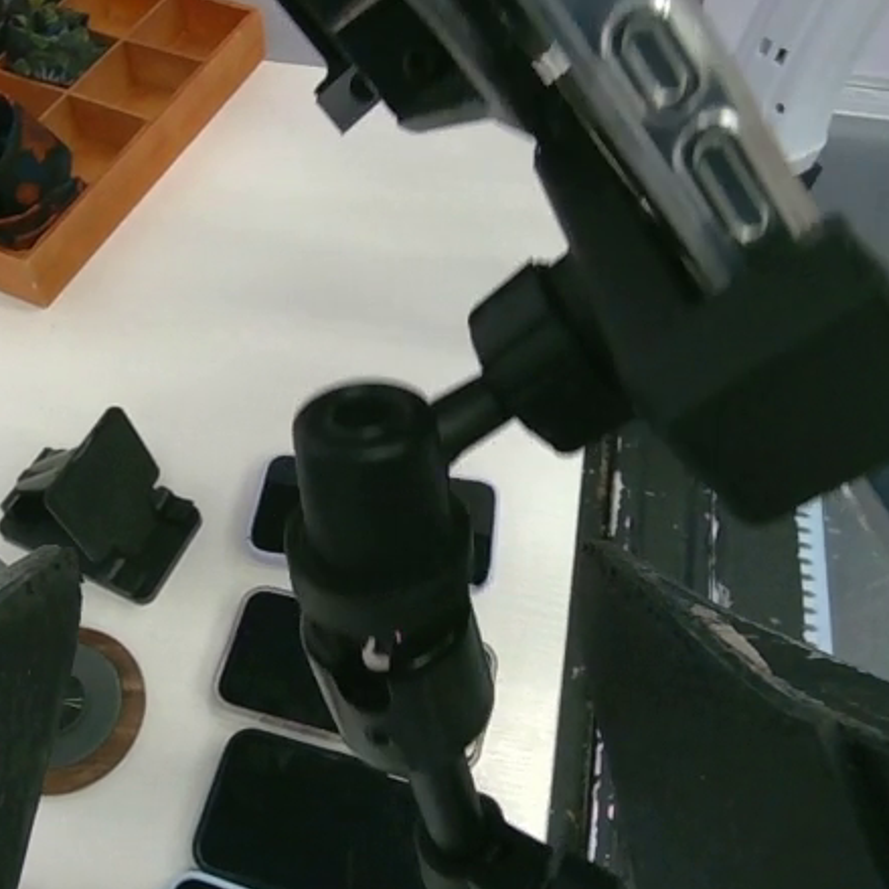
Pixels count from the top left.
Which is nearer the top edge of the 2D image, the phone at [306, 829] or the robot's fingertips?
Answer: The robot's fingertips are nearer the top of the 2D image than the phone at [306, 829].
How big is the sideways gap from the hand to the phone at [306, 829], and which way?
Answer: 1.3 centimetres left, roughly.
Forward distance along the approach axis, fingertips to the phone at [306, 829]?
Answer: Around 5.4 centimetres forward.
